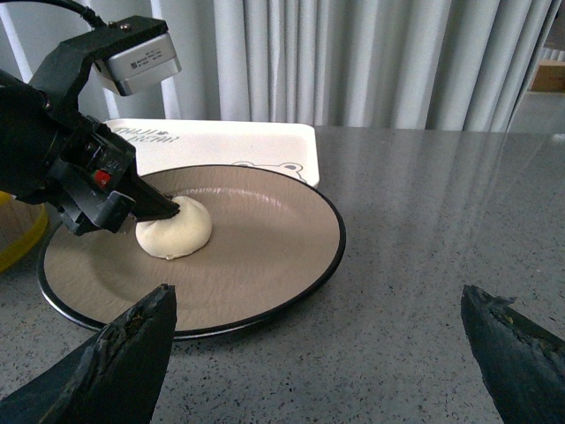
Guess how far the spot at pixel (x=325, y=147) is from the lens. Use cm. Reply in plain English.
Seen from the camera, the spot at pixel (x=325, y=147) lies at a depth of 59.1 cm.

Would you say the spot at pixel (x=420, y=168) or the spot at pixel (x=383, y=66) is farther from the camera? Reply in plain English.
Between the spot at pixel (x=420, y=168) and the spot at pixel (x=383, y=66), the greater distance from the camera belongs to the spot at pixel (x=383, y=66).

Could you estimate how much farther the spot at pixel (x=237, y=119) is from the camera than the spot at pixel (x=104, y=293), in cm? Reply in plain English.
The spot at pixel (x=237, y=119) sits deeper in the scene than the spot at pixel (x=104, y=293), by 47.8 cm.

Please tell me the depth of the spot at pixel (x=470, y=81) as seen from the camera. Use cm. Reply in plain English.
The camera's distance to the spot at pixel (x=470, y=81) comes out to 63.9 cm.

